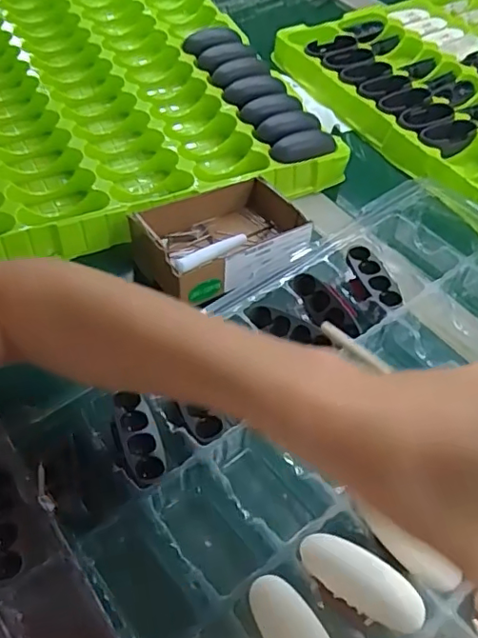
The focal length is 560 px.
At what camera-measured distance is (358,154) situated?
2.016 feet

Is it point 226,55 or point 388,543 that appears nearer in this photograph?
point 388,543

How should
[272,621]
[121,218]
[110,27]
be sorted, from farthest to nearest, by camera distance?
[110,27] > [121,218] > [272,621]

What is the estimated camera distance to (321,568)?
28.9 cm

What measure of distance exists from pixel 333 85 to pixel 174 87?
174mm

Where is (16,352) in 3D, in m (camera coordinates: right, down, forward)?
(-0.118, 0.018, 0.290)

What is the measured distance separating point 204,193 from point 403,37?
0.41 m

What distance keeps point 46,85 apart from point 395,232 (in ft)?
1.19

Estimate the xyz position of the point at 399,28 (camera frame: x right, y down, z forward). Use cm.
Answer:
(19.4, -35.6, 71.3)

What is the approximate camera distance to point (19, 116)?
54.9 cm

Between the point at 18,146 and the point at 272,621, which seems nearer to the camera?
the point at 272,621

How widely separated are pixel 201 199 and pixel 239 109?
0.13 meters

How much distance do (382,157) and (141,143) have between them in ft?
0.81

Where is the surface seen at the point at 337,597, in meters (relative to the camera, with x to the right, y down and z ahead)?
(0.050, 0.144, 0.287)

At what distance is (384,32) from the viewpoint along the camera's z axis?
2.359ft

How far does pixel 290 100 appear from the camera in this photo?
1.783 ft

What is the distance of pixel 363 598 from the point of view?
28.3cm

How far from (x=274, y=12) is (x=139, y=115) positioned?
0.36 metres

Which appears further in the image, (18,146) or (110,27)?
(110,27)

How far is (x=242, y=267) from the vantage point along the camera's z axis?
42.1 cm

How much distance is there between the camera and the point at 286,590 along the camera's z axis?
0.28 metres

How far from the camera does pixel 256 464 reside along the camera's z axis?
1.157 ft

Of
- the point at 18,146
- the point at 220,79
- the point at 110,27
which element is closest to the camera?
the point at 18,146
